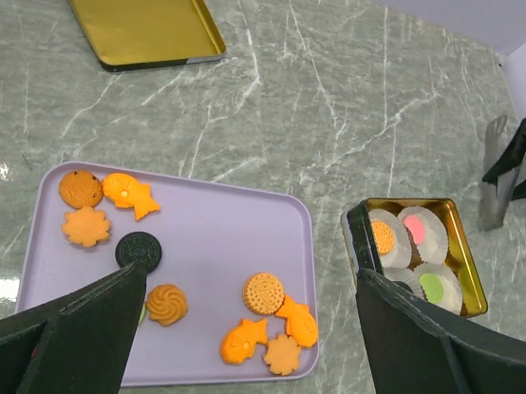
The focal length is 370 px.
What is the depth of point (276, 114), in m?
0.533
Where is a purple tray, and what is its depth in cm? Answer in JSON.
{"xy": [220, 233], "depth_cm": 43.5}
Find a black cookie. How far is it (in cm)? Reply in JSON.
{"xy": [138, 246], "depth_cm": 37.9}
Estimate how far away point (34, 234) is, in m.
0.351
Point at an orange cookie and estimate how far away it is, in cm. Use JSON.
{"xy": [81, 190], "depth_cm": 37.9}
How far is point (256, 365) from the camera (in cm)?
39.9
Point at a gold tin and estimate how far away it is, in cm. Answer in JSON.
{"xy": [140, 33], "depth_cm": 48.1}
